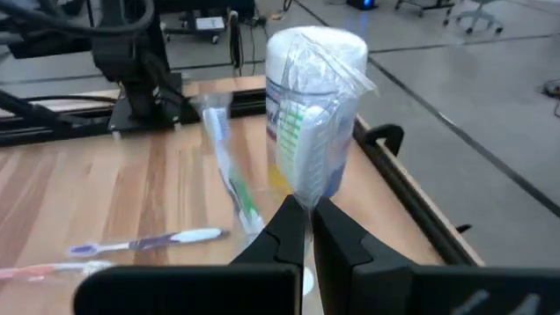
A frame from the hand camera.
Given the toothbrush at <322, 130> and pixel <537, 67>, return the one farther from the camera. pixel <537, 67>
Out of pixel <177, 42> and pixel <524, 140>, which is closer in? pixel <524, 140>
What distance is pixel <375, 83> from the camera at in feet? roughly 8.6 ft
